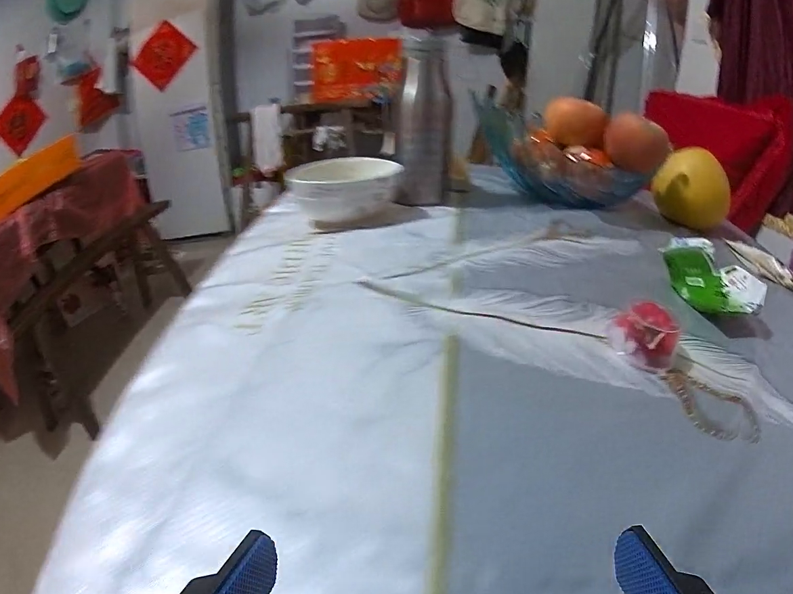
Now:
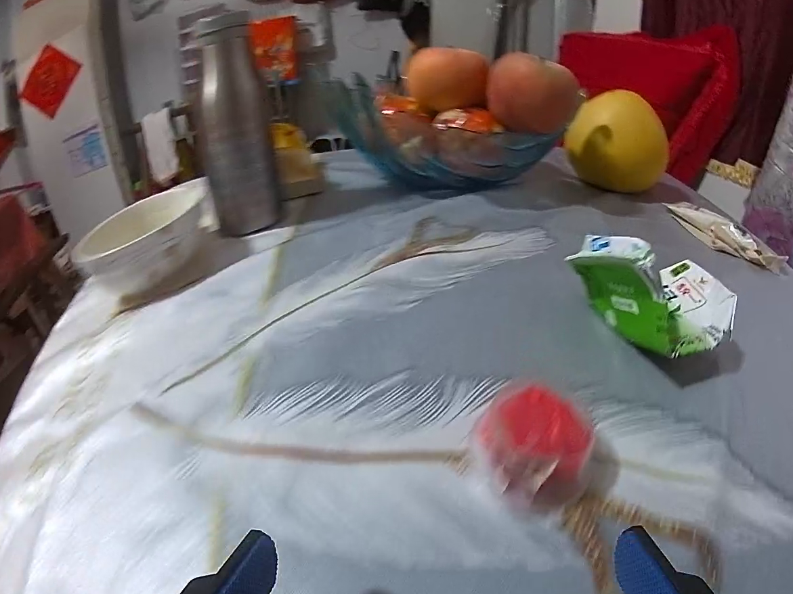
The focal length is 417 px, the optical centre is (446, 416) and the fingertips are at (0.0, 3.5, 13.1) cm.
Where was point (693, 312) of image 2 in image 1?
[738, 294]
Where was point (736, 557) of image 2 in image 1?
[769, 425]
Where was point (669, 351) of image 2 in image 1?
[721, 308]
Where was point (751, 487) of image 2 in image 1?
[776, 396]
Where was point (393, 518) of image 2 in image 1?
[568, 358]
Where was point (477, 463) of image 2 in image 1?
[613, 343]
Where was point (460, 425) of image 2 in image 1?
[600, 325]
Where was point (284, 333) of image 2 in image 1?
[477, 263]
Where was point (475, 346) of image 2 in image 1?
[603, 292]
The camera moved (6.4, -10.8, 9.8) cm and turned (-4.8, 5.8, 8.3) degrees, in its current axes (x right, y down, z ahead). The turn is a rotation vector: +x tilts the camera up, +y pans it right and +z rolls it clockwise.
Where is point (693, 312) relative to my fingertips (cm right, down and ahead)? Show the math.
In image 1: (738, 294)
Lens distortion: too large to triangulate
Depth by eye: about 21.8 cm
Right of the camera: about 15.2 cm
Down from the camera: about -6.4 cm
Offset = (right, down, depth) - fingertips = (15.2, -6.4, 21.8) - (0.0, 3.5, 13.1) = (15.2, -9.9, 8.7) cm
Would the fingertips close on that exact spot? no
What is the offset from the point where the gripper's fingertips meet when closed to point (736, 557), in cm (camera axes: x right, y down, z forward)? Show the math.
In image 1: (769, 425)
Lens distortion: too large to triangulate
Depth by eye: about 14.8 cm
Right of the camera: about 13.2 cm
Down from the camera: about 6.4 cm
Offset = (right, down, depth) - fingertips = (13.2, 6.4, 14.8) - (0.0, 3.5, 13.1) = (13.2, 2.9, 1.7) cm
Would the fingertips close on that exact spot? no
